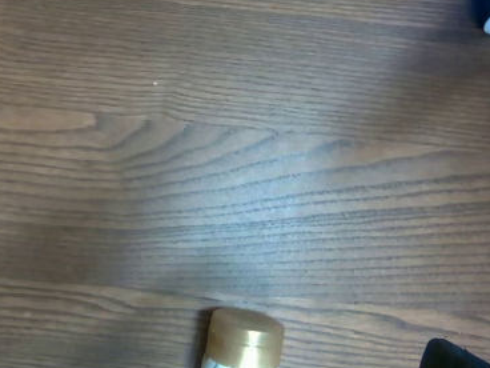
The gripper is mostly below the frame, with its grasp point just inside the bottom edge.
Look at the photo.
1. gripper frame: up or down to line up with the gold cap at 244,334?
Down.
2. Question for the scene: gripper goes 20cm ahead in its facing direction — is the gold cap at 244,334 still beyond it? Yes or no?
no
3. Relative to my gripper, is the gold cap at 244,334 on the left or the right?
Right.
